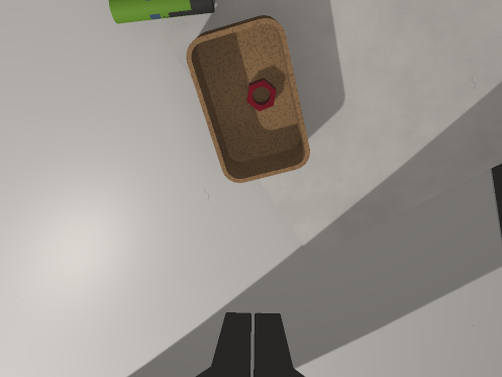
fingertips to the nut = 8.5 inches
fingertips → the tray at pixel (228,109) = 8.9 inches
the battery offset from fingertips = 2.4 inches left, 2.4 inches up, 8.3 inches forward
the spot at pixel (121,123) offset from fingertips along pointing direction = 9.0 inches
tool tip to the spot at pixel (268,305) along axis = 8.8 inches
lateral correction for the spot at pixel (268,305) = 0.5 inches right
